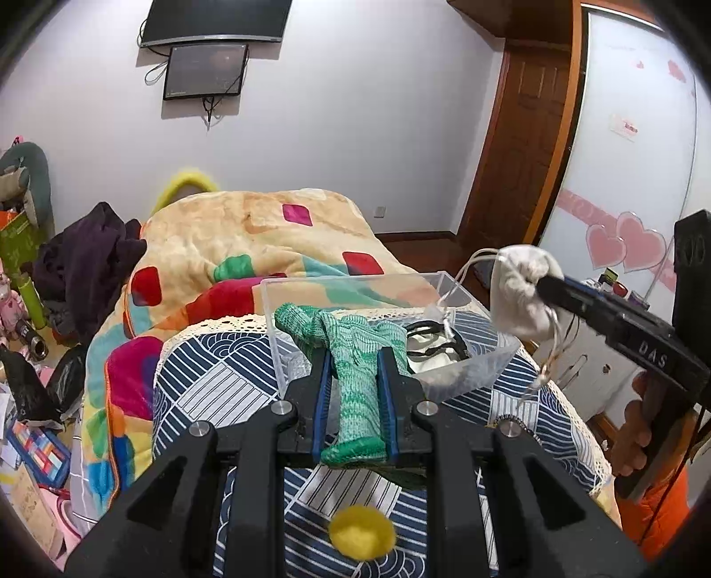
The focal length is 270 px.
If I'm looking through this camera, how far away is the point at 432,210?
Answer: 220.6 cm
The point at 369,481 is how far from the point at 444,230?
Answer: 247.8 cm
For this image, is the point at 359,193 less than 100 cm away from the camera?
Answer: no
